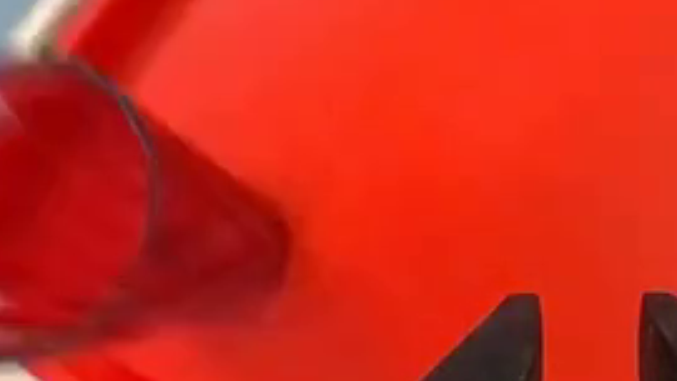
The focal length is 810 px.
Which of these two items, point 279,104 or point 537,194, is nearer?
point 537,194

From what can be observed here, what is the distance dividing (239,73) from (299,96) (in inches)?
1.28

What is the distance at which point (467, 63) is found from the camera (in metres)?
0.39

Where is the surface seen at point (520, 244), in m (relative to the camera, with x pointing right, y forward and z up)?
(0.084, 0.371, -0.025)

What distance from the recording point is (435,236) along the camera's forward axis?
38.2cm

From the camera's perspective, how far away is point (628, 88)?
37.1 centimetres

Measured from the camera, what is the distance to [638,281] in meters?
0.35

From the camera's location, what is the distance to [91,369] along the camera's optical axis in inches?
15.64

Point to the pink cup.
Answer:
(21, 211)

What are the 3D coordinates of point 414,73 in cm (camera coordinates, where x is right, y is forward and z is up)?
(3.8, 39.8, 5.7)

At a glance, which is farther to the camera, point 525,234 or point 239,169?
point 239,169

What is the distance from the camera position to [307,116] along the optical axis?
408mm

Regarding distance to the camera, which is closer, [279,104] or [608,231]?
[608,231]

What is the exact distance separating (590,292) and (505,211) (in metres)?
0.06

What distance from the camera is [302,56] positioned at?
41.3 cm

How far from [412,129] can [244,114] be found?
3.26 inches

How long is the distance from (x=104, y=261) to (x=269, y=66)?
0.415 ft

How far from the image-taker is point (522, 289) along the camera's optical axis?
0.37 m
